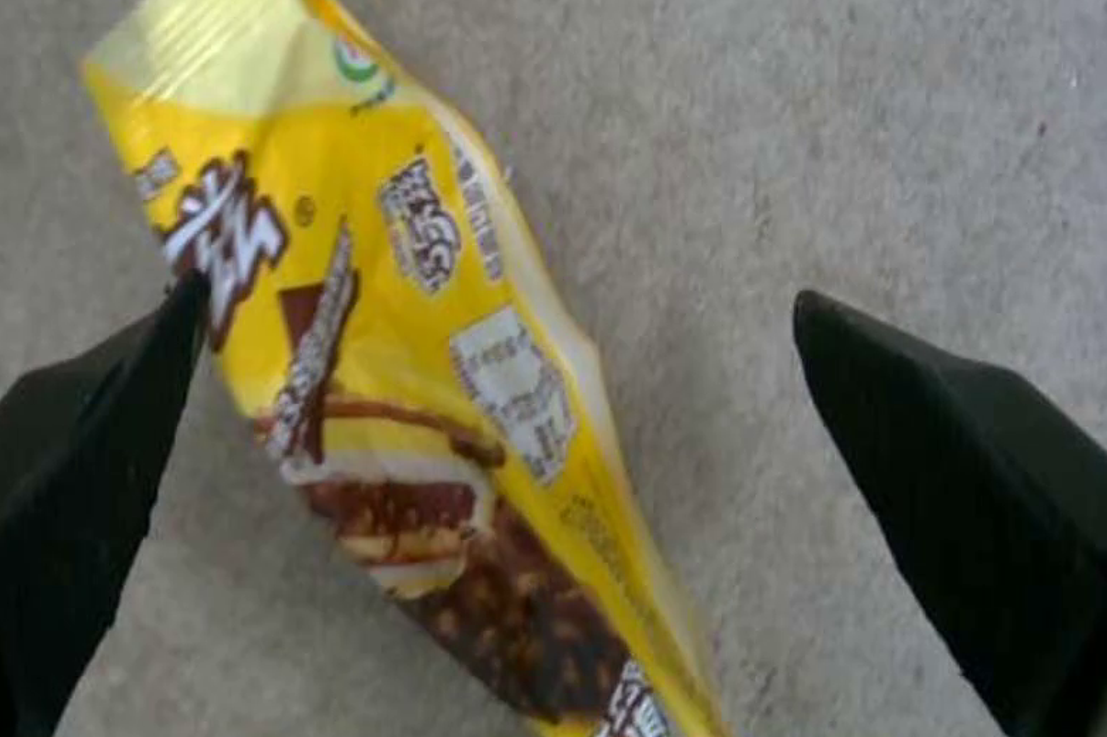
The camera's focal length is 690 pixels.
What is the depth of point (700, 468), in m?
0.186
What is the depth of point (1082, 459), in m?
0.079
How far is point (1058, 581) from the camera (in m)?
0.072
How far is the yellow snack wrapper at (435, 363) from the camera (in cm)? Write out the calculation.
Actual span ≈ 6.8 cm
Endpoints: (269, 450), (559, 299)
Apparent span = √((559 - 269)² + (450 - 299)²) = 327 px
Depth = focal length · actual span / apparent span = 690 · 6.8 / 327 = 14.3 cm
